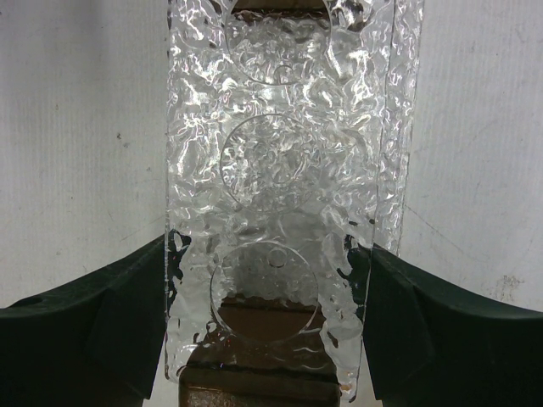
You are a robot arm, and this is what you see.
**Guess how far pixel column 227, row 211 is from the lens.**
11.4 centimetres

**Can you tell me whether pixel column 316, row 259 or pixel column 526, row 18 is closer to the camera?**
Pixel column 316, row 259

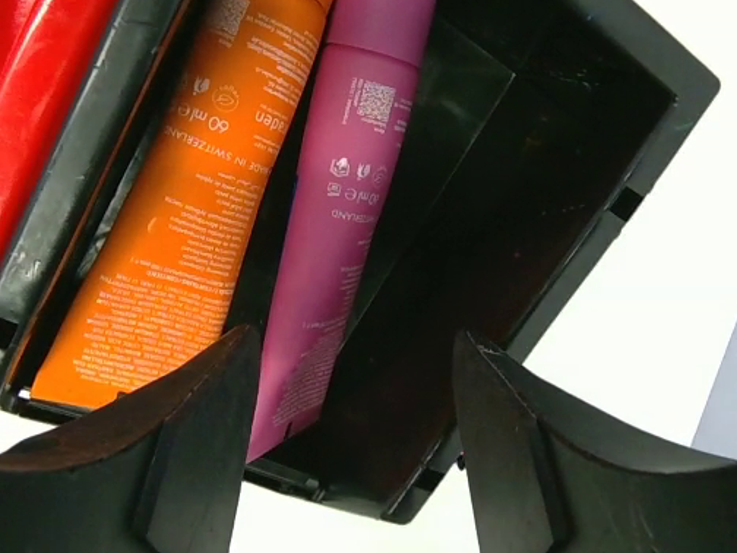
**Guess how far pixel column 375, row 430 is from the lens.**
18.6 centimetres

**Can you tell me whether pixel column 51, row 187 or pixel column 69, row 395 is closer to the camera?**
Pixel column 51, row 187

